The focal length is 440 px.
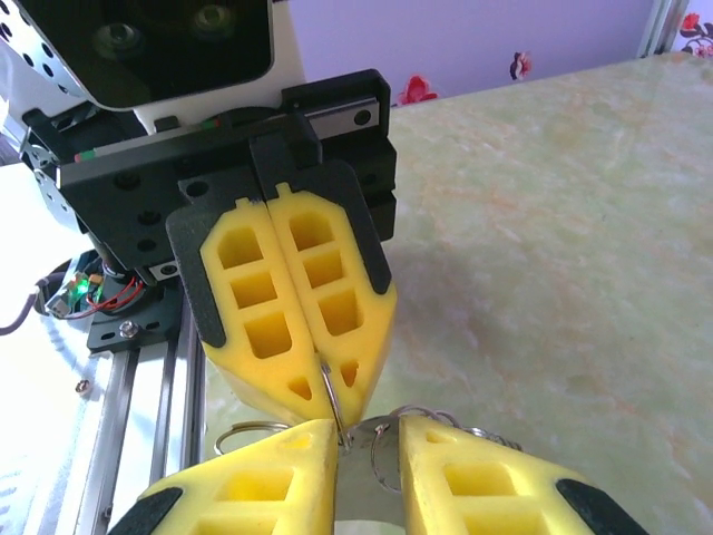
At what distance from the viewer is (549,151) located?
1.576 feet

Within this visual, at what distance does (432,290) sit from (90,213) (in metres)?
0.27

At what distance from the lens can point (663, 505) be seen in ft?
0.73

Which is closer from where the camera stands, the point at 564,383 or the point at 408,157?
the point at 564,383

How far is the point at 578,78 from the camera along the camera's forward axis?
61.3cm

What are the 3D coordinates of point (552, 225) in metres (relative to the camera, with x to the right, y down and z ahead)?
(0.173, -0.038, 0.389)

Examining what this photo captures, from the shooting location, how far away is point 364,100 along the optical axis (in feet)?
0.47

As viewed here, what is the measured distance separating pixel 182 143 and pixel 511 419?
9.37 inches

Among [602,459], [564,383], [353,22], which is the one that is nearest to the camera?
[602,459]

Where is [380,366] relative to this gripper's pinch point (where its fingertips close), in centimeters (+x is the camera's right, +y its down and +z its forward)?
(0.4, -1.0, 2.3)

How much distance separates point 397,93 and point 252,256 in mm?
633

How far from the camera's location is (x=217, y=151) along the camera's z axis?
0.12 metres

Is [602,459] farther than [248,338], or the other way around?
[602,459]

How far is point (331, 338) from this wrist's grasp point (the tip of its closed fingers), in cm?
2.7

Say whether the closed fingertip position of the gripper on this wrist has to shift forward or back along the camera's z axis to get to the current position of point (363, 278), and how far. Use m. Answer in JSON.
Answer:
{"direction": "forward", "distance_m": 0.022}

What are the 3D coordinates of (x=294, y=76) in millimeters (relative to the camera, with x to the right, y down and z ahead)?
(-21, -62, 139)

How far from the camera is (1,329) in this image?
1.107 ft

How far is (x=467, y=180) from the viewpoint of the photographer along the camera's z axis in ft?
1.50

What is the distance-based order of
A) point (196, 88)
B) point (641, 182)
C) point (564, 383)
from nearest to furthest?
point (196, 88)
point (564, 383)
point (641, 182)

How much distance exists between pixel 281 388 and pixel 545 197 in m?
0.39

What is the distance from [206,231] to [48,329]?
0.34 meters

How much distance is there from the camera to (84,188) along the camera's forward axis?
118mm

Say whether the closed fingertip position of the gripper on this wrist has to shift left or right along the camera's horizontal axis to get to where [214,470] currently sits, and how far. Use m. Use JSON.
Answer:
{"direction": "left", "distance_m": 0.025}

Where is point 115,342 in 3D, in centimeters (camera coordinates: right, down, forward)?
(-18.8, 5.7, 33.1)

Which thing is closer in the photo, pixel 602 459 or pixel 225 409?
pixel 602 459

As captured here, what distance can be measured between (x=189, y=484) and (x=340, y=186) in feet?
0.27

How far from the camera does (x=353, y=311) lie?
4.69 inches
